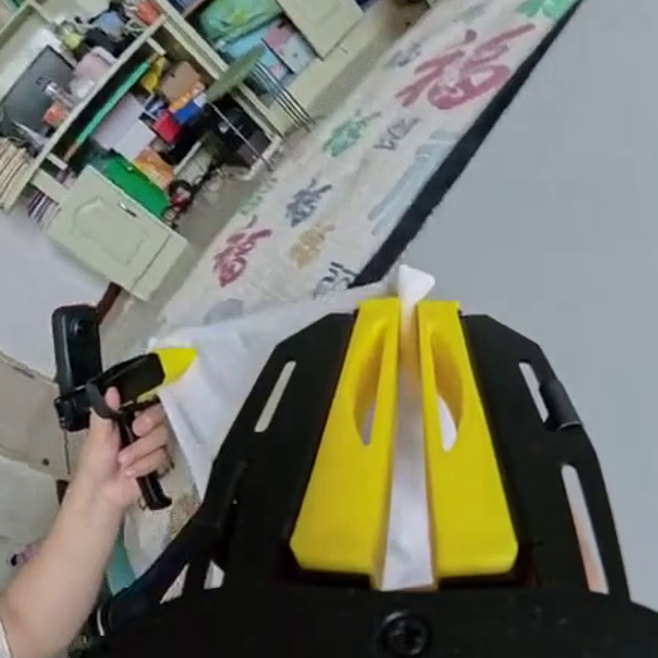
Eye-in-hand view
At what distance from the camera does pixel (216,77) appear? 1.927 meters
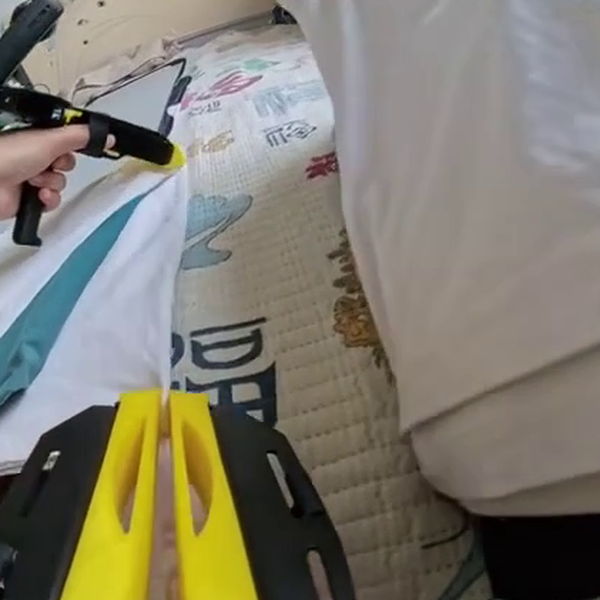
At what distance from the camera does pixel (500,272) appear? 0.096 meters
